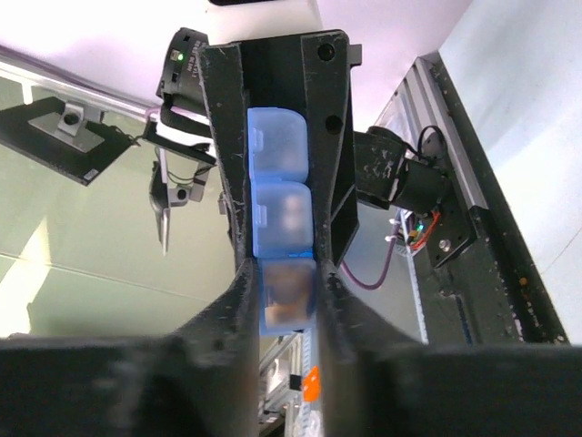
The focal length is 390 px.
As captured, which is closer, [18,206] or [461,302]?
[461,302]

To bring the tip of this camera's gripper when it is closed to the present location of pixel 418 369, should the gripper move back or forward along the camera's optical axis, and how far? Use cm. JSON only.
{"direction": "back", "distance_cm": 11.6}

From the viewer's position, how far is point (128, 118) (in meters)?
0.828

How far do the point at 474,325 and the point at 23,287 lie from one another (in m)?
1.900

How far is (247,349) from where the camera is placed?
68 mm

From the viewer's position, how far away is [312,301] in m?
0.140

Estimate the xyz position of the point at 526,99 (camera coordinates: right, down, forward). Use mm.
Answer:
(252, -127, 413)

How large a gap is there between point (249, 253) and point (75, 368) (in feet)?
0.407

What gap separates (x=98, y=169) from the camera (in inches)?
30.35

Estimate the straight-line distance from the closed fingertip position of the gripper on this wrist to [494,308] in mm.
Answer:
303

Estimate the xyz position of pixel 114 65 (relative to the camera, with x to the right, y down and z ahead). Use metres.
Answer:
(-0.334, -0.289, 0.737)

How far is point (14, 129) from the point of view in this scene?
711 mm

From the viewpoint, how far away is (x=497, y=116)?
0.449 meters

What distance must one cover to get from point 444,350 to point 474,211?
1.459 ft

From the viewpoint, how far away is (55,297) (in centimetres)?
173.7

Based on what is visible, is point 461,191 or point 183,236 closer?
point 461,191

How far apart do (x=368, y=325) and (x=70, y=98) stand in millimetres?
872

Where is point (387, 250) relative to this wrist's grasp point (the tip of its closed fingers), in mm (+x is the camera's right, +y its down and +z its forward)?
(149, 32, 454)

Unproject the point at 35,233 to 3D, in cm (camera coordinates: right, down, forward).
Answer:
(-102.6, 6.1, 156.1)

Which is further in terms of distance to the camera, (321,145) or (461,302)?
(461,302)

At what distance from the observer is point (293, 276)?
139 millimetres

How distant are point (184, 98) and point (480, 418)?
0.280 m

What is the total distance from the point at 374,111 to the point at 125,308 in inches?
59.52

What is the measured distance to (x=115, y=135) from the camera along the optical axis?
883 millimetres

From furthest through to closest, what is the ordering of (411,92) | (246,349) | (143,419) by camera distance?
(411,92)
(246,349)
(143,419)

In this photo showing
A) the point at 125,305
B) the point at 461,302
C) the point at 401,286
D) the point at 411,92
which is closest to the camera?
the point at 461,302

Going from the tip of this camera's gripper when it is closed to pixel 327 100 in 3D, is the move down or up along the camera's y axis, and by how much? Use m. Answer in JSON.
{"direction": "up", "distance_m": 0.070}
